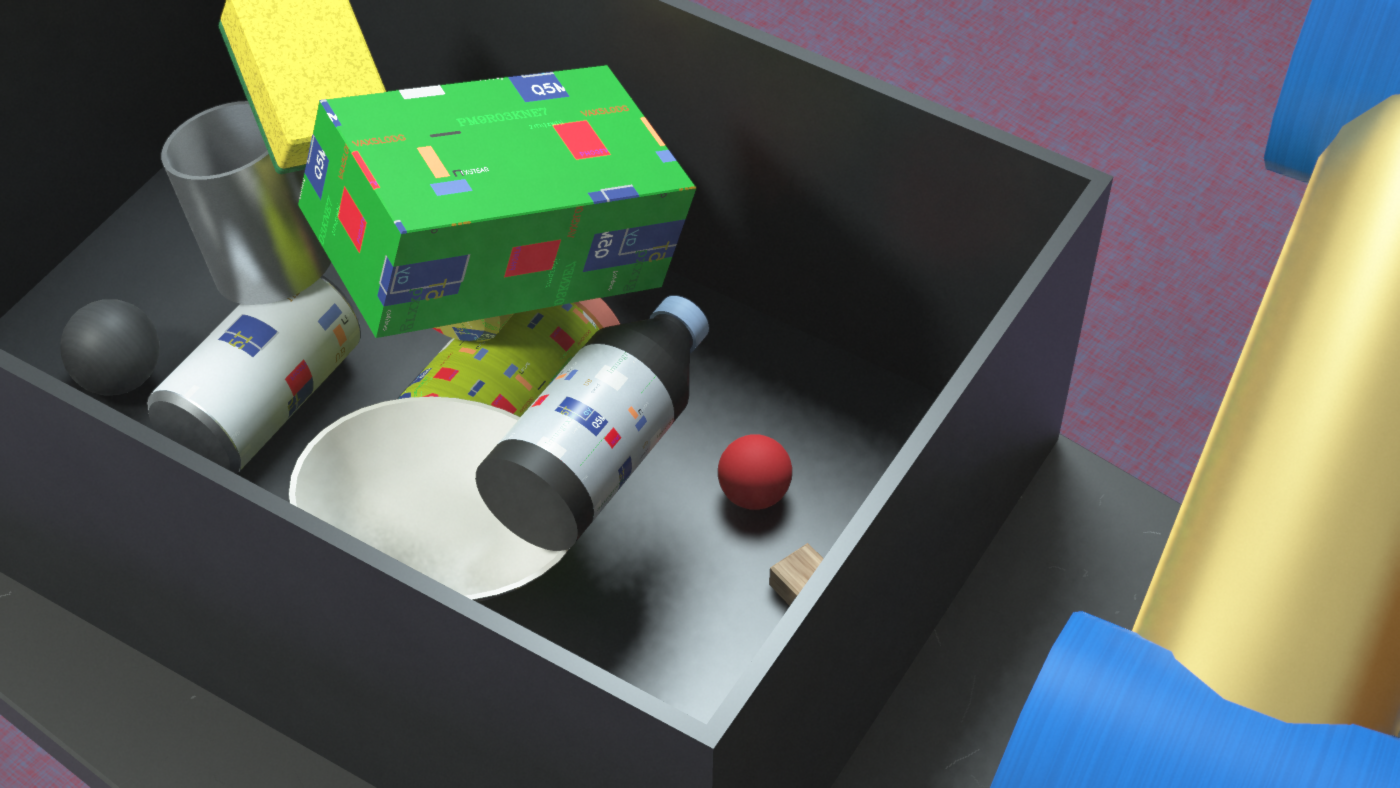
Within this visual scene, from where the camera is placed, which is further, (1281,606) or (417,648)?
(417,648)

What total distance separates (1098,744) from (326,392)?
0.879 m

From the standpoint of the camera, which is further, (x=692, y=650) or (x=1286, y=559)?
(x=692, y=650)

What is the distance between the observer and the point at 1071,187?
47.43 inches

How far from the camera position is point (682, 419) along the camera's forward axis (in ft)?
4.489

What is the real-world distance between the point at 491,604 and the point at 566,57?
0.325 metres

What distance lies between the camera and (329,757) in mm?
1220

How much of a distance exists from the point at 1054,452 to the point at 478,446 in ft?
1.132

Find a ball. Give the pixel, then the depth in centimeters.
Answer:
[755, 472], 129.6 centimeters

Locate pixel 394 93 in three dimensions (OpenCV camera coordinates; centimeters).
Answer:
(-15.5, -15.3, 117.4)

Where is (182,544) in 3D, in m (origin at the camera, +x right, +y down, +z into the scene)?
(-0.254, 0.074, 1.133)

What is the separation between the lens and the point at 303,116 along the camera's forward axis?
4.118 feet

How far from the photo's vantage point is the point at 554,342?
1.296 m

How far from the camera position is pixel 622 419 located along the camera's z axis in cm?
117.6

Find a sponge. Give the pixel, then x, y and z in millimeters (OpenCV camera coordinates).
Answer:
(295, 66), at (-222, -179, 1266)

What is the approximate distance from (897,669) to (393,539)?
0.910 ft

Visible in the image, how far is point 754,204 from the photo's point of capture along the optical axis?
1355 mm

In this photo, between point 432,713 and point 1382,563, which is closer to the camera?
point 1382,563

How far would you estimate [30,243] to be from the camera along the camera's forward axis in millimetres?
1408
